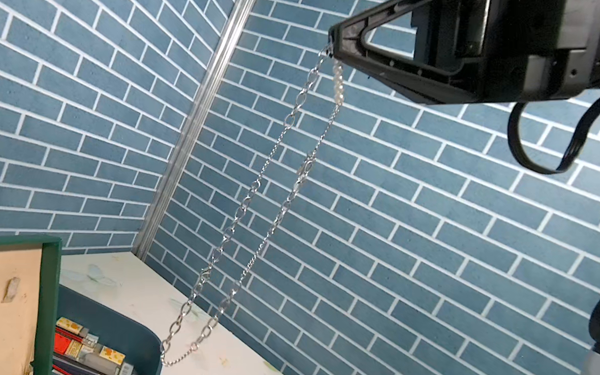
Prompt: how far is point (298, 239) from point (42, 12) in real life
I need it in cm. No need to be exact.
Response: About 63 cm.

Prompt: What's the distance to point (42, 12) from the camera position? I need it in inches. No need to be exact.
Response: About 18 in.

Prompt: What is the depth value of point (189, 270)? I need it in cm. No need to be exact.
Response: About 84 cm.

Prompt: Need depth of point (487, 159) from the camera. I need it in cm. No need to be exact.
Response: About 73 cm.

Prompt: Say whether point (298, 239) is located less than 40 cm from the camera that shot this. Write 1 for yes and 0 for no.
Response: 0

